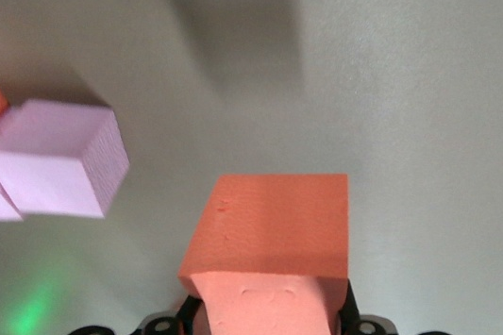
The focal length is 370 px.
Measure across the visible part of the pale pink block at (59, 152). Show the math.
Real span ≈ 8.2 cm
Edges: (56, 213), (63, 103)
Span in pixels = sqrt((63 - 56)^2 + (213 - 103)^2) = 110 px
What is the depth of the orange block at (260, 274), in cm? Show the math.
Real span ≈ 5.6 cm
Edges: (178, 274), (347, 274)
Span in pixels = 347 - 178 = 169 px
Distance = focal length * real span / span in pixels = 370 * 5.6 / 169 = 12.3 cm
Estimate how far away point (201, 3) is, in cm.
22.2
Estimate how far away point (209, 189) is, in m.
0.335
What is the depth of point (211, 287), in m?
0.125
